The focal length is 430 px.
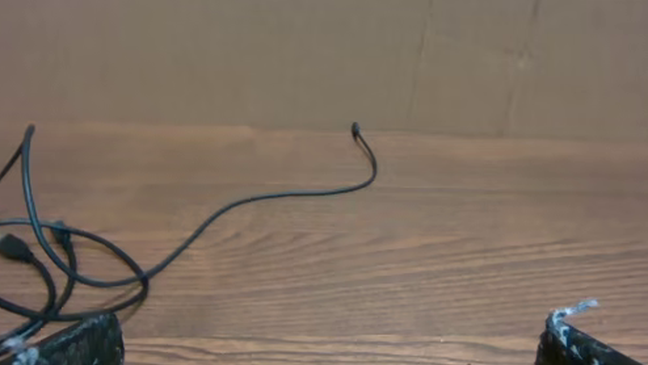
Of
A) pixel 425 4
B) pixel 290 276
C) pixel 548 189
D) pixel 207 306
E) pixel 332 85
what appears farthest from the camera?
pixel 332 85

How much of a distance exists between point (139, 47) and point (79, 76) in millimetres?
94

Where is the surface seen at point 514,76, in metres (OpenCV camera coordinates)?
(0.270, -0.149, 0.596)

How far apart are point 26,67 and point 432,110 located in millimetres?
551

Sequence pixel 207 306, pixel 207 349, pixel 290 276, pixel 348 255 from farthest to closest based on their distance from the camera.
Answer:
pixel 348 255 → pixel 290 276 → pixel 207 306 → pixel 207 349

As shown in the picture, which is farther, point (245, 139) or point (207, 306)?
point (245, 139)

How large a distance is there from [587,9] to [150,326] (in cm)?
62.9

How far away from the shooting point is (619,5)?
0.55 m

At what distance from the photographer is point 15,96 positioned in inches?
23.05

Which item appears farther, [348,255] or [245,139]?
[245,139]

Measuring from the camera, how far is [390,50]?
0.57 metres

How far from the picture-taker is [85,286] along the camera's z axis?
330 millimetres

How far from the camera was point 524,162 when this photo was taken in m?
0.56

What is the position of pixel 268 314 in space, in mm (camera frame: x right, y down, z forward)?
(-41, 97, 314)

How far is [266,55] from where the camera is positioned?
22.47 inches

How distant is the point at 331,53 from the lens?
57.2 centimetres

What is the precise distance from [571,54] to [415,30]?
0.743 ft

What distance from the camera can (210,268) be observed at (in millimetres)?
355

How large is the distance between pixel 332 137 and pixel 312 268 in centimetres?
27.1

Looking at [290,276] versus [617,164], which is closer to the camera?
[290,276]

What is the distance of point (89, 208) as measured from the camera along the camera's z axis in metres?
0.42

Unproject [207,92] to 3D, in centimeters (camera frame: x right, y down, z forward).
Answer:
(-16.0, -12.3, 59.1)

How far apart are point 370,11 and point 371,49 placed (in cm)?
4.8
